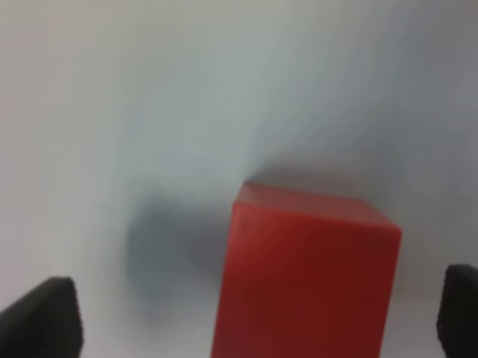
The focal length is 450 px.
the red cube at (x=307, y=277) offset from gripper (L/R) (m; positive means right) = 0.013
